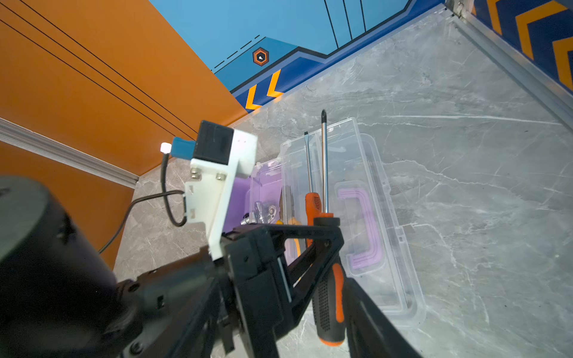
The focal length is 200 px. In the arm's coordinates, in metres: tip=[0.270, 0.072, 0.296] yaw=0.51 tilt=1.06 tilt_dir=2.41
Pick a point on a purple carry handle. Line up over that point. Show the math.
Purple carry handle: at (375, 229)
Going straight down, the gripper lands at: (331, 289)
Error right in the image ≈ 0.028 m
Error up in the image ≈ 0.084 m
Image right, in the arm's axes = (cos(yaw), sin(yaw)) = (cos(0.51), sin(0.51)) = (0.873, 0.488)
Image up, in the arm's axes = (-sin(yaw), cos(yaw)) = (-0.488, 0.873)
Move = error right × image right + error up × image up = 0.028 × (0.873, 0.488) + 0.084 × (-0.488, 0.873) = (-0.017, 0.087) m
Target = tip + move = (0.270, 0.072) + (-0.017, 0.087) = (0.253, 0.159) m
Distance to move = √((-0.017)² + 0.087²) = 0.089 m
Lined up already (within 0.02 m)? 0.089 ≥ 0.02, so no
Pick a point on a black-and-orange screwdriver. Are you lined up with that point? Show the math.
Black-and-orange screwdriver: at (328, 297)
Going straight down, the gripper lands at: (331, 289)
Error right in the image ≈ -0.003 m
Error up in the image ≈ -0.005 m
Image right, in the arm's axes = (cos(yaw), sin(yaw)) = (cos(0.51), sin(0.51)) = (0.873, 0.488)
Image up, in the arm's axes = (-sin(yaw), cos(yaw)) = (-0.488, 0.873)
Move = error right × image right + error up × image up = -0.003 × (0.873, 0.488) + (-0.005) × (-0.488, 0.873) = (0.000, -0.006) m
Target = tip + move = (0.270, 0.072) + (0.000, -0.006) = (0.270, 0.066) m
Distance to move = √(0.000² + (-0.006)²) = 0.006 m
Lined up (within 0.02 m)? 0.006 < 0.02, so yes
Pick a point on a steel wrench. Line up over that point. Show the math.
Steel wrench: at (266, 213)
Going straight down, the gripper lands at: (331, 289)
Error right in the image ≈ -0.179 m
Error up in the image ≈ 0.139 m
Image right, in the arm's axes = (cos(yaw), sin(yaw)) = (cos(0.51), sin(0.51)) = (0.873, 0.488)
Image up, in the arm's axes = (-sin(yaw), cos(yaw)) = (-0.488, 0.873)
Move = error right × image right + error up × image up = -0.179 × (0.873, 0.488) + 0.139 × (-0.488, 0.873) = (-0.224, 0.034) m
Target = tip + move = (0.270, 0.072) + (-0.224, 0.034) = (0.046, 0.106) m
Distance to move = √((-0.224)² + 0.034²) = 0.227 m
Lined up already (within 0.02 m)? 0.227 ≥ 0.02, so no
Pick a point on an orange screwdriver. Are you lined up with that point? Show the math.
Orange screwdriver: at (312, 201)
Going straight down, the gripper lands at: (331, 289)
Error right in the image ≈ -0.032 m
Error up in the image ≈ 0.097 m
Image right, in the arm's axes = (cos(yaw), sin(yaw)) = (cos(0.51), sin(0.51)) = (0.873, 0.488)
Image up, in the arm's axes = (-sin(yaw), cos(yaw)) = (-0.488, 0.873)
Move = error right × image right + error up × image up = -0.032 × (0.873, 0.488) + 0.097 × (-0.488, 0.873) = (-0.075, 0.069) m
Target = tip + move = (0.270, 0.072) + (-0.075, 0.069) = (0.195, 0.141) m
Distance to move = √((-0.075)² + 0.069²) = 0.102 m
Lined up (within 0.02 m)? 0.102 ≥ 0.02, so no
